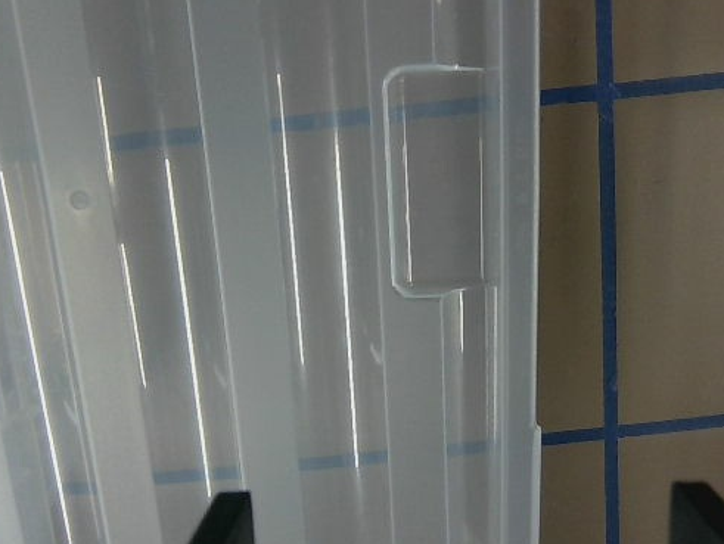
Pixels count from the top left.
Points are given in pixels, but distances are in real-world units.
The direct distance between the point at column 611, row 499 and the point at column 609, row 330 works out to 13 centimetres.
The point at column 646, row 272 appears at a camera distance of 45 centimetres.
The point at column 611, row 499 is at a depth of 50 centimetres.
